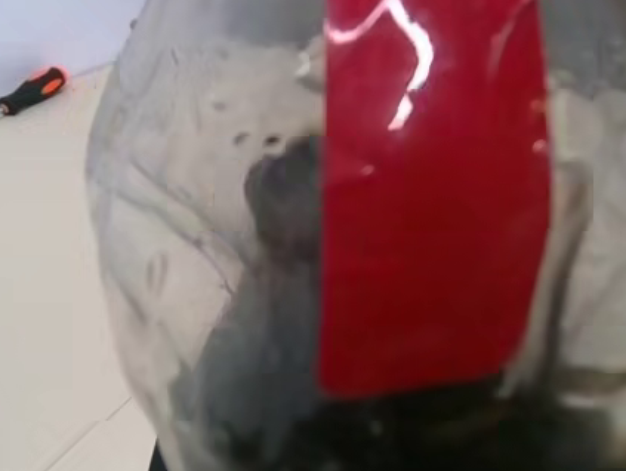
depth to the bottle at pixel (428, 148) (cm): 7.7
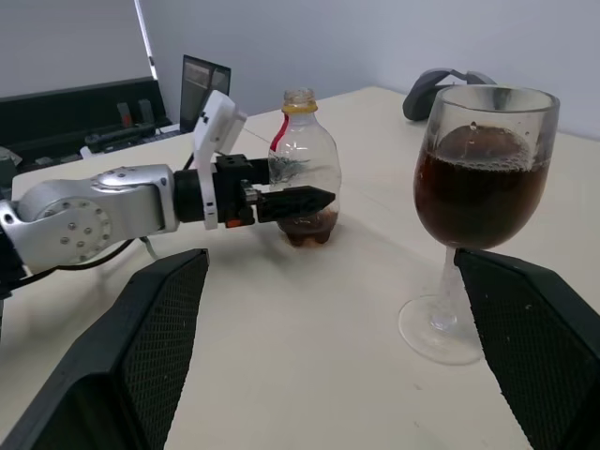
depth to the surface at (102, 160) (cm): 58.2
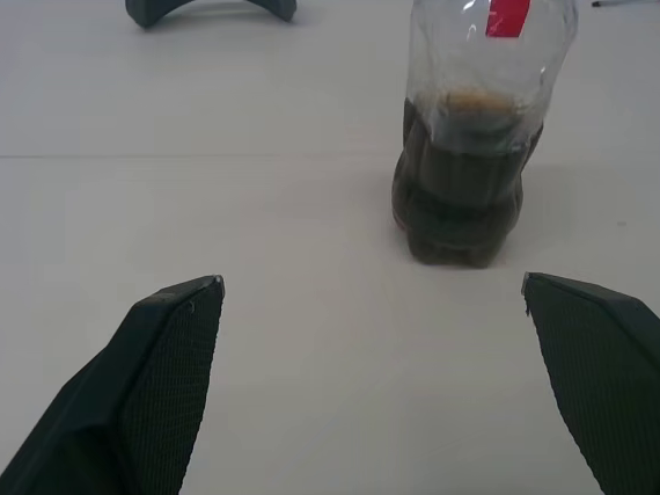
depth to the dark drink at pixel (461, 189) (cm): 19.2
